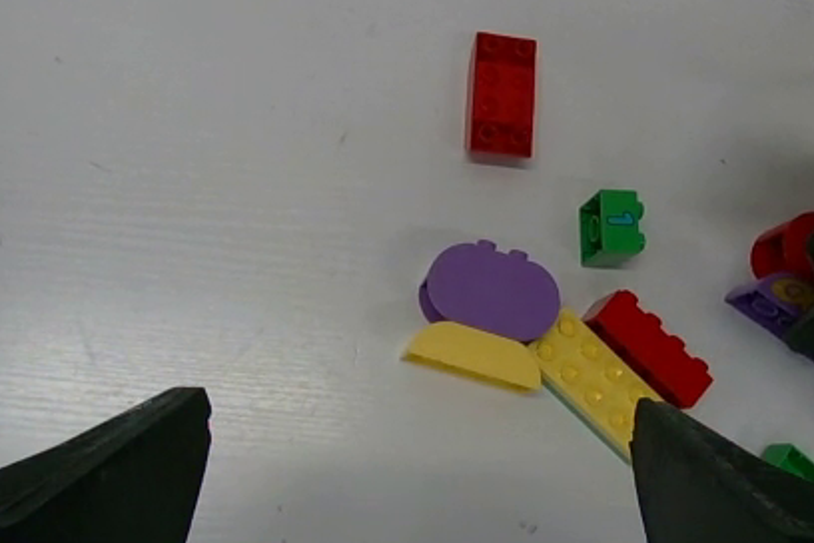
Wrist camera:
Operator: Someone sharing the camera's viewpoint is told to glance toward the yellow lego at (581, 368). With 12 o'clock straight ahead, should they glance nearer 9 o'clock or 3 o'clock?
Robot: 3 o'clock
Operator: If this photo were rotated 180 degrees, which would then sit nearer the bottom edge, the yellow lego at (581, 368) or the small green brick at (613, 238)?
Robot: the small green brick
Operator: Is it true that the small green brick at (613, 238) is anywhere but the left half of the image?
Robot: yes
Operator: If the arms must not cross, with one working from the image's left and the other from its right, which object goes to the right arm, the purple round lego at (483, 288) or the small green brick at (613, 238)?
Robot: the small green brick
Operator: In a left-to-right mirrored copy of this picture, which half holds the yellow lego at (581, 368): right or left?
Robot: left
